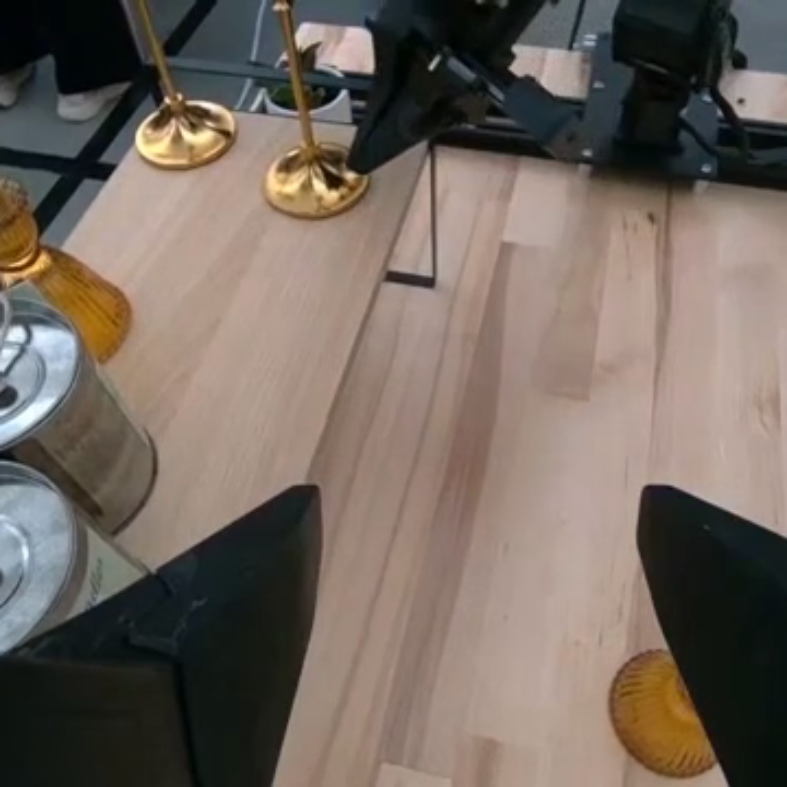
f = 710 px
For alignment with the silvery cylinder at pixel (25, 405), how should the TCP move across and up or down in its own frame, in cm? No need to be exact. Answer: left: 16, down: 4
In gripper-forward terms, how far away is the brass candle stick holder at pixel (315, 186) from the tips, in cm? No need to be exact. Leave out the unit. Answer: 37
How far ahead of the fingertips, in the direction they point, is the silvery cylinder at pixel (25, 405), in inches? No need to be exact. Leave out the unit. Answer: 6
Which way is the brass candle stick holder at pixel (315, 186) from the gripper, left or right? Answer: left
